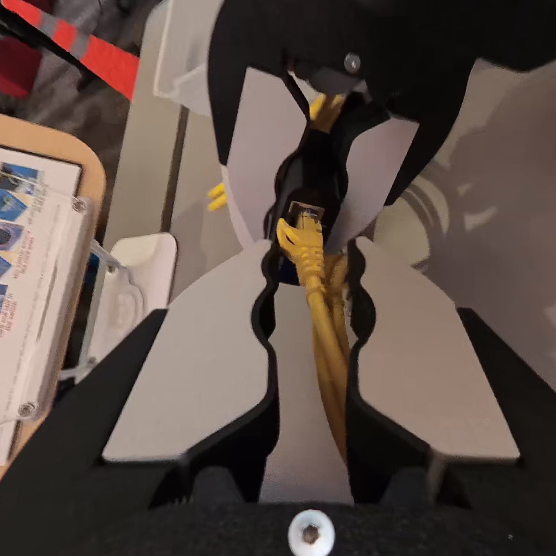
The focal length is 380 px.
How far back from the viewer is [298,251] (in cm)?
13.3

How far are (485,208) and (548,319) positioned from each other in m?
0.09

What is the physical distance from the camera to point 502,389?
0.07 meters

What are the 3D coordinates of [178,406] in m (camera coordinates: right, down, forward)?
(-0.018, 0.024, 0.073)

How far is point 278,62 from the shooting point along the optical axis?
0.13 m

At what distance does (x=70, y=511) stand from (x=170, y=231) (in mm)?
487

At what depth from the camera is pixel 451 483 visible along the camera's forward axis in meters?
0.06

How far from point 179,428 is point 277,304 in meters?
0.31

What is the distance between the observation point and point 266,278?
10.6 cm

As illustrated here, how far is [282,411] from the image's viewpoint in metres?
0.34

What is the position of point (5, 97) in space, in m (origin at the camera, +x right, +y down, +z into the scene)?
(-2.823, -1.905, 4.300)

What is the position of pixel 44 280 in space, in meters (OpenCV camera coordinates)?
(-0.218, 0.002, 0.386)

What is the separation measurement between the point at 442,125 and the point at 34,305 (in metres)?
0.39

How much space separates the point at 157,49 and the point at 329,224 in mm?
674

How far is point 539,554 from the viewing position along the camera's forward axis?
4.5cm

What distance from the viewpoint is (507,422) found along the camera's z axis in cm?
6.3

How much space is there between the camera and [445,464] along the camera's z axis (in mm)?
59
